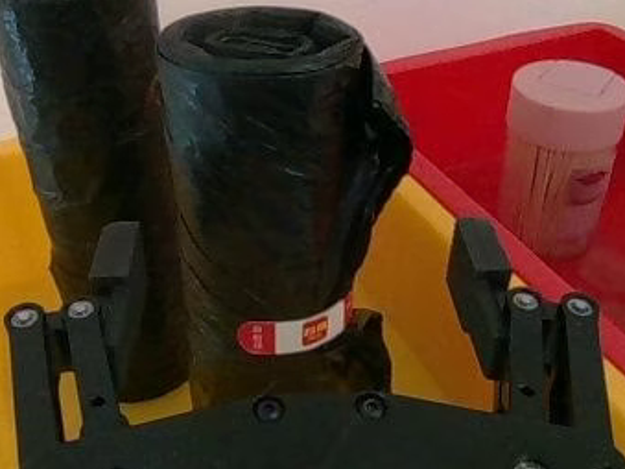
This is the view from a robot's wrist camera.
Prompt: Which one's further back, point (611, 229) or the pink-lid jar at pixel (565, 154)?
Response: Between point (611, 229) and the pink-lid jar at pixel (565, 154), the greater distance from the camera belongs to point (611, 229).

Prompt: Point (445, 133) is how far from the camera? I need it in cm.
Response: In this image, the depth of point (445, 133) is roughly 40.8 centimeters.

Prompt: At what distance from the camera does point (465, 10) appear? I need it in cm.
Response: The camera sees point (465, 10) at a depth of 46.0 centimeters.

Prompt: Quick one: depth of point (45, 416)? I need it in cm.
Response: The z-distance from the camera to point (45, 416) is 12.9 centimeters.

